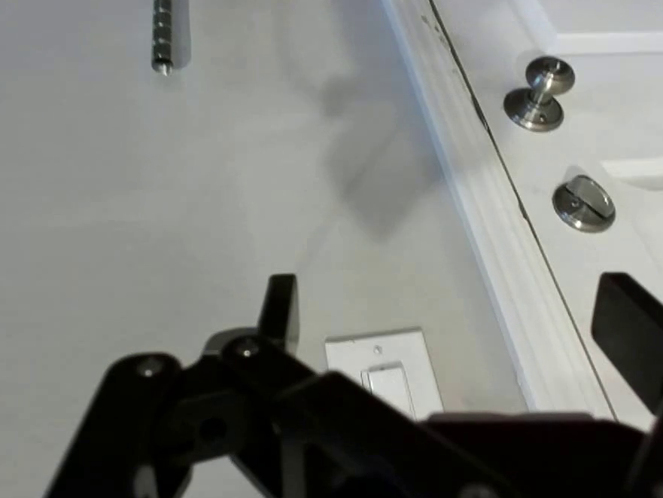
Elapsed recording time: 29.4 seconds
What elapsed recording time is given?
The elapsed recording time given is 29.4 seconds.
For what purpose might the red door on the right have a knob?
The door is white; its knob is for opening it.
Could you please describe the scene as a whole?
The scene is an indoor view of a plain, light-coloured wall next to a white door and its white frame. The door carries a shiny metal knob with a round metal fitting below it, and a white switch plate is mounted on the wall. Dark gripper parts occupy the lower part of the view, and a slender, ridged metallic object is visible near the top.
Give me the direct distance from the surface at (619, 148) to the surface at (439, 201). In cm, please. Return JSON.
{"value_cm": 22.8}
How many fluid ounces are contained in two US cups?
Two US cups contain 16 US fluid ounces.
What's the straight distance from the switch near (387, 380) over to the surface at (279, 187) in cm? Return JSON.
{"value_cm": 20.6}
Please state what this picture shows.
The picture shows a black robotic gripper in front of a pale wall with a switch plate, beside a white door with metal hardware.
Quick sanity check: the switch near (387, 380) more than 17 cm out from the camera? Return JSON.
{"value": true}
